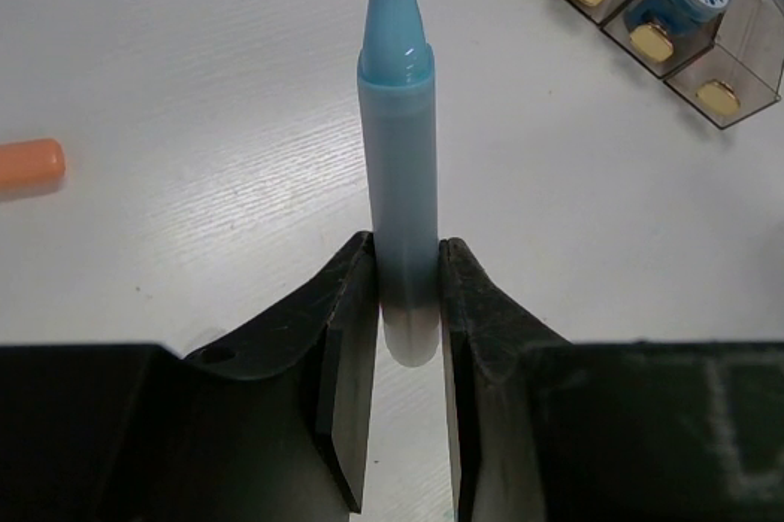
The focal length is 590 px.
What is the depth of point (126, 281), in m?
0.319
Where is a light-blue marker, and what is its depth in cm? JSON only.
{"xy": [396, 63], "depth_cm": 10.2}
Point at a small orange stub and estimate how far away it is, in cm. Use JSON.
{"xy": [32, 163], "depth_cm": 30.6}
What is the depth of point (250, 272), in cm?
34.6
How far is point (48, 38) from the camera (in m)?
0.347
